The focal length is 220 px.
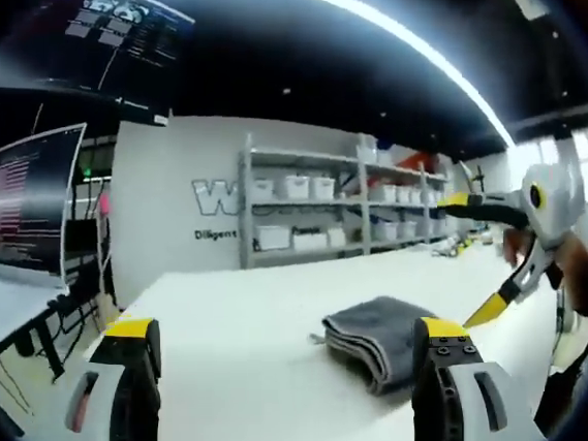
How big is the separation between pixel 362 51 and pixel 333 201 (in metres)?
1.908

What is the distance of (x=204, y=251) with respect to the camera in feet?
8.421

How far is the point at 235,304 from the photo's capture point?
564mm

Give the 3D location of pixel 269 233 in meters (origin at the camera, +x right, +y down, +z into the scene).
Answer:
(-0.287, 0.155, 2.535)

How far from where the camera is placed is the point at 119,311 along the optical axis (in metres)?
1.870

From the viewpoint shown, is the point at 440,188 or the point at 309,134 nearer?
the point at 309,134

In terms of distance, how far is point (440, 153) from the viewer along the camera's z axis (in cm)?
444.5

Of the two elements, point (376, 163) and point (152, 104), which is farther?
point (376, 163)

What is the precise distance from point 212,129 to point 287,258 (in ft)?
6.810

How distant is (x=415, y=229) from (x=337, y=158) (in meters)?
2.078

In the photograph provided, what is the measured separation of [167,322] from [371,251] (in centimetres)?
333.0

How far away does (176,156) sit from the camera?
2467 mm

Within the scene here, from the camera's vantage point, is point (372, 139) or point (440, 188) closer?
point (372, 139)

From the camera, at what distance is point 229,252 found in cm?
269.9

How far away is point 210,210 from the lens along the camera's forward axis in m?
2.646

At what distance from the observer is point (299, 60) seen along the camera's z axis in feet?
6.772

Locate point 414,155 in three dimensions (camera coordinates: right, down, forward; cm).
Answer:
(275.5, -148.3, 430.3)
